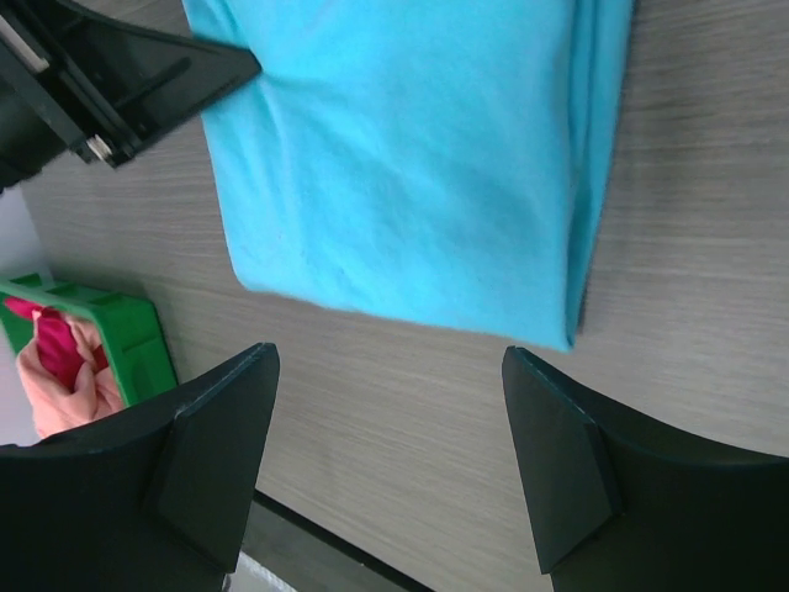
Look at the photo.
how far is the hand from the blue cloth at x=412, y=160 at the finger tips
Give it in m. Return JSON.
Answer:
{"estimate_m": 0.118}
